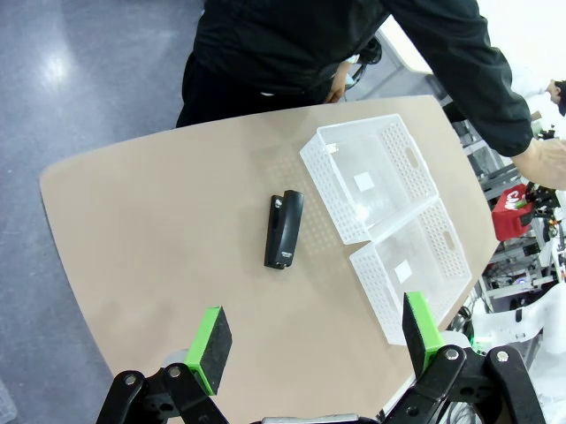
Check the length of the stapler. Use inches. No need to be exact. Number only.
5
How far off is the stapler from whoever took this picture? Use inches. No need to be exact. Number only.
18
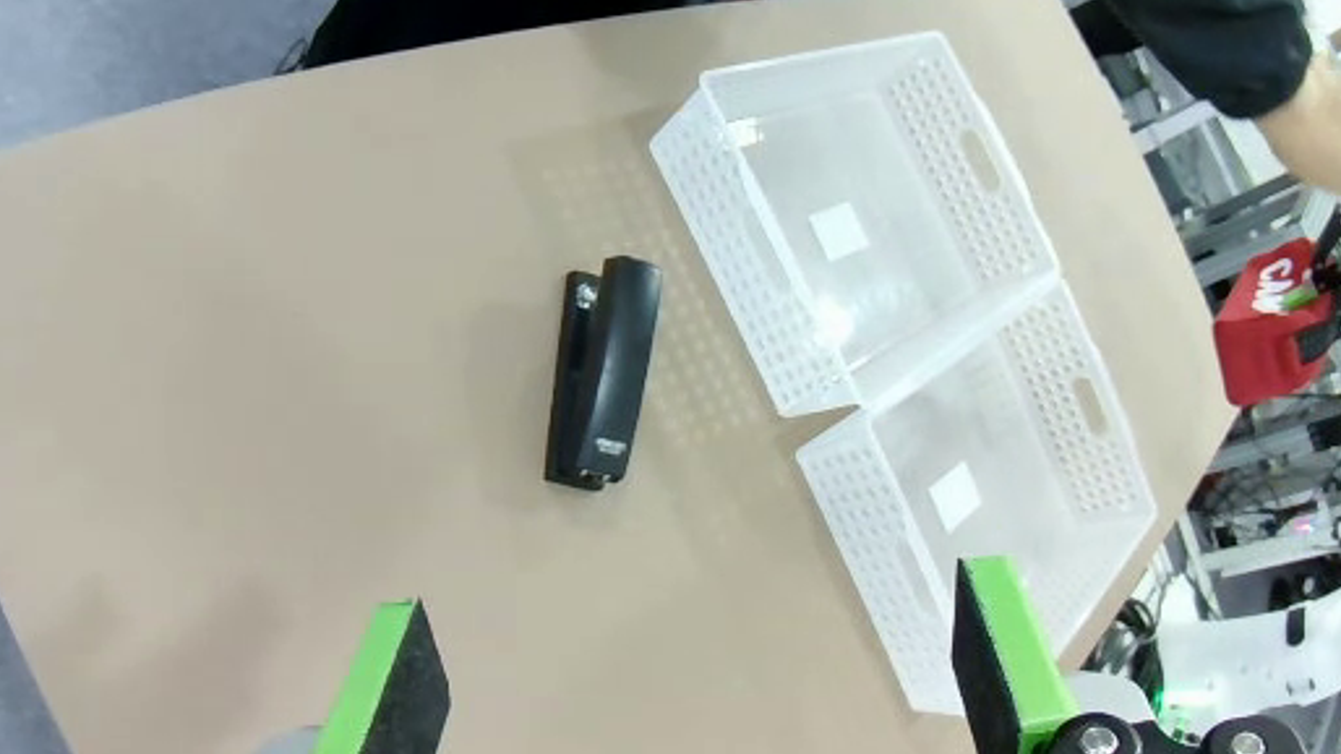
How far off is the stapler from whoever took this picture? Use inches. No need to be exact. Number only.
18
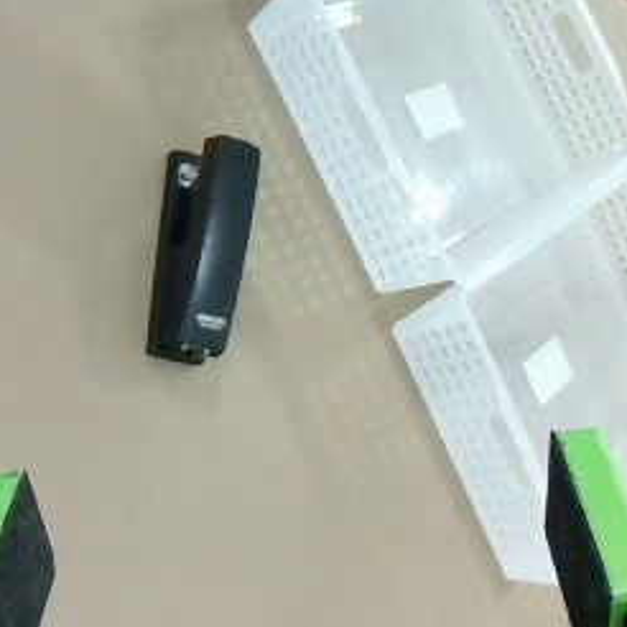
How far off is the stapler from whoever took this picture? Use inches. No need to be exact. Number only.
18
